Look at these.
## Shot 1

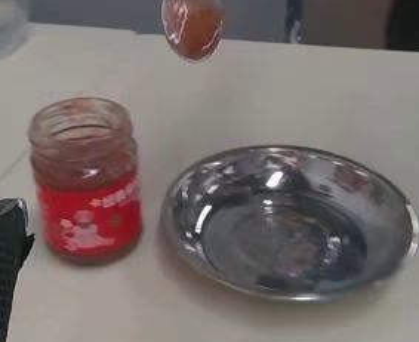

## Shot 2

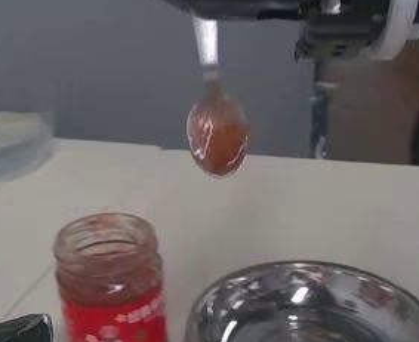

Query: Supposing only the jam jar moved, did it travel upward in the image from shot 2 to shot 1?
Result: yes
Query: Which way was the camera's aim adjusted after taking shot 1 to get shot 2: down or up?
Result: up
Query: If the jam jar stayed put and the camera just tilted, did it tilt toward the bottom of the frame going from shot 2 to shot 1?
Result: yes
